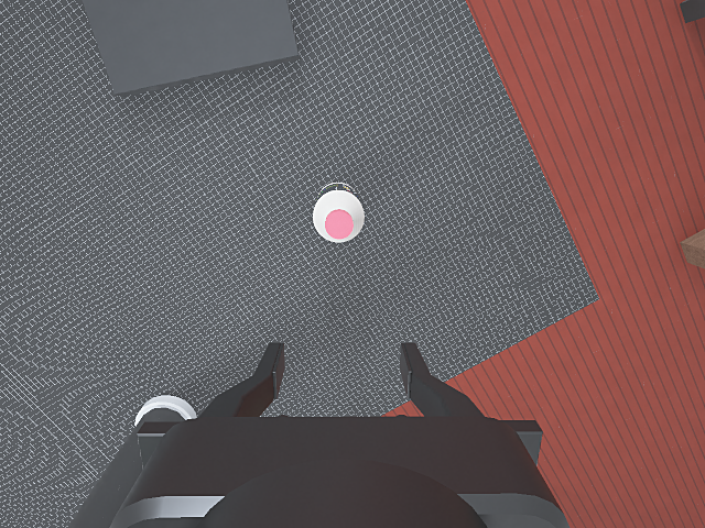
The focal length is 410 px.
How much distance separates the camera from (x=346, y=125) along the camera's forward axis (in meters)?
0.55

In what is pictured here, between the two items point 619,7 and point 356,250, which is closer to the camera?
point 356,250

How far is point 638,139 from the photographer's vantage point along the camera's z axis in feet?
4.38

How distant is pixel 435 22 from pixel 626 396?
168.2cm

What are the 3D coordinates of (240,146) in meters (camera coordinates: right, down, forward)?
(-0.148, -0.156, 0.549)

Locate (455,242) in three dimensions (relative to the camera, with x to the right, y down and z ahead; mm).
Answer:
(149, -31, 600)

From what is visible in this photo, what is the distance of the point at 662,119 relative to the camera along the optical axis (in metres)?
1.32

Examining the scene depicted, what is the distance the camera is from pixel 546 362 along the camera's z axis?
156.0 cm

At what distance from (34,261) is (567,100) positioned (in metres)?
1.42

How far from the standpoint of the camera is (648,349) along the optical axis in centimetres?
156.3

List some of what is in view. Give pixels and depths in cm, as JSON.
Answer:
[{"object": "bottle", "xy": [338, 212], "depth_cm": 43.1}]

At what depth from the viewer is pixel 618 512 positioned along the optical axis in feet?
5.88

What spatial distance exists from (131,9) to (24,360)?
522 mm

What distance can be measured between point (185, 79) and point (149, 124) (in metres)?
0.08

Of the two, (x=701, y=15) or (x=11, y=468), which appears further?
(x=701, y=15)

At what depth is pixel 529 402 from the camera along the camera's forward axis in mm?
1609

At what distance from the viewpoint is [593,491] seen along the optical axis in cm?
175.3

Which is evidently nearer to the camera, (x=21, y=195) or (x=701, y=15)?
(x=21, y=195)
